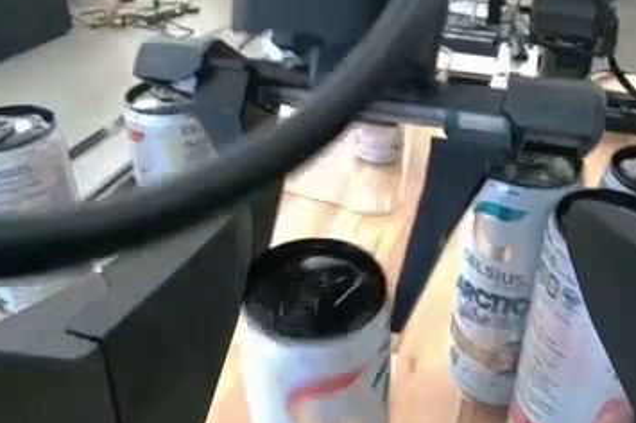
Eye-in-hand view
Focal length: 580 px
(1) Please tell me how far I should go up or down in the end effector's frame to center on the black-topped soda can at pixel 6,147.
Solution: Move the gripper 5.6 centimeters down.
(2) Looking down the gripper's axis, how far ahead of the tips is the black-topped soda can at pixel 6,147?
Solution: That'd be 17.8 centimeters.
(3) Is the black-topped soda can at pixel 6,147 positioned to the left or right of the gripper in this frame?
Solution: The black-topped soda can at pixel 6,147? left.
